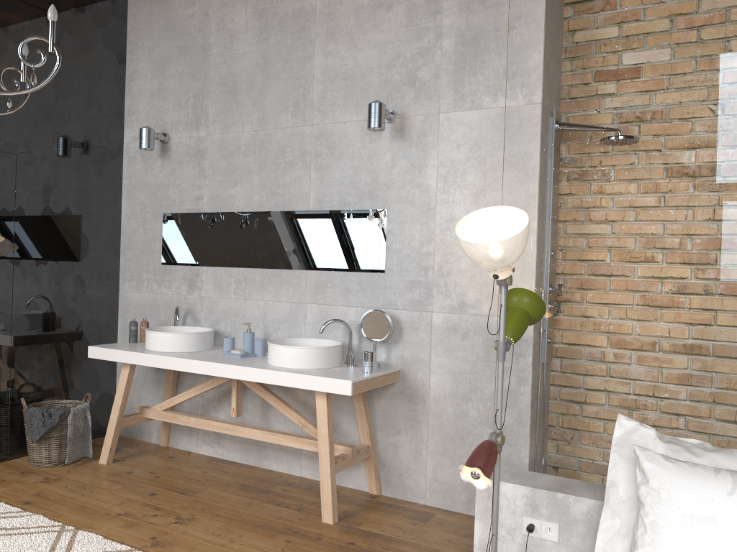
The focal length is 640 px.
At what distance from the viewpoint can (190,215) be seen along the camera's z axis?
14.8ft

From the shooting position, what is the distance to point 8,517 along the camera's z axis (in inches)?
128

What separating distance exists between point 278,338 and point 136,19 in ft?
9.12

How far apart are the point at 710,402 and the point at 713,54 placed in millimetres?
1310

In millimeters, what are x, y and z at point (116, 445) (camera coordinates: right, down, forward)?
(-1656, 1117, 4189)

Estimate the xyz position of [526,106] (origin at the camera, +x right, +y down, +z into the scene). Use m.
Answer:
(0.68, -0.73, 2.74)

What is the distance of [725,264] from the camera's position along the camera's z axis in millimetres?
2373

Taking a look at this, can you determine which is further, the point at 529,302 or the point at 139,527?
the point at 139,527

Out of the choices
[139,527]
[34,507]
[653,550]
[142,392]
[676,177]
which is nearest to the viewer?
[653,550]

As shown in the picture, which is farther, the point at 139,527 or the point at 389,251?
the point at 389,251

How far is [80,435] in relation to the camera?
4.16m

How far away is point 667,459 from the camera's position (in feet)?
6.71

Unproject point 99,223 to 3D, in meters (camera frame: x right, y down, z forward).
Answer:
(-1.99, -0.39, 4.71)

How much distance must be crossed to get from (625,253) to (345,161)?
1903 millimetres

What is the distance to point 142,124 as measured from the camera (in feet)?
15.7

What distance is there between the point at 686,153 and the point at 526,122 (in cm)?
64

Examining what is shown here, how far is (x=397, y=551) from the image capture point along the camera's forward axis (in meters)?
3.02

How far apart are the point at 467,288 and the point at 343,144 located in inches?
47.0

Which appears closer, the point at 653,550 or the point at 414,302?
the point at 653,550

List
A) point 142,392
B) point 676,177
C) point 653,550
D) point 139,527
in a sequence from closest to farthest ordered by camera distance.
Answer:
point 653,550, point 676,177, point 139,527, point 142,392

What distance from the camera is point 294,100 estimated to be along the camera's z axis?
4103mm

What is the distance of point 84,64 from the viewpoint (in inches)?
179

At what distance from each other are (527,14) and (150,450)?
3691 mm
